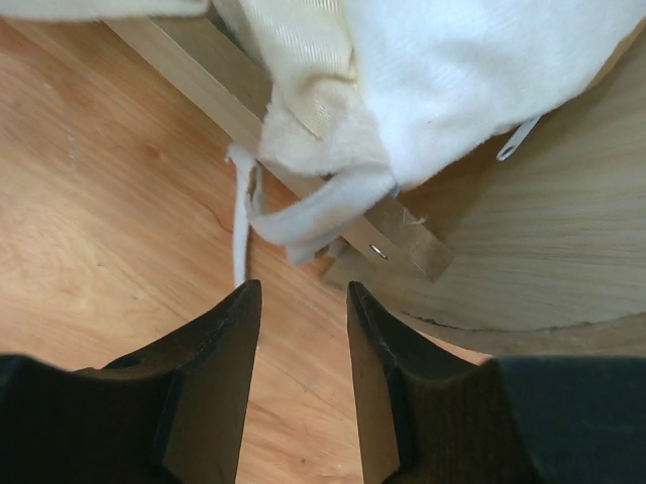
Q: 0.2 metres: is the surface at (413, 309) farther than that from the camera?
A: no
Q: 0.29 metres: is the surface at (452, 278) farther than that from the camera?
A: no
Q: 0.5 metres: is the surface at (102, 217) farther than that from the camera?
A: no
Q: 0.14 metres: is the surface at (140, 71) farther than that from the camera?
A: yes
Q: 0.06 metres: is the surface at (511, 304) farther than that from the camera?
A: yes
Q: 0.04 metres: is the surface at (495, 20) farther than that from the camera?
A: yes
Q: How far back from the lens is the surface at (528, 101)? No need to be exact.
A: 0.10 metres
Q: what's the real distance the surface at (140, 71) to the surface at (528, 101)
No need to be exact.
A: 0.21 metres
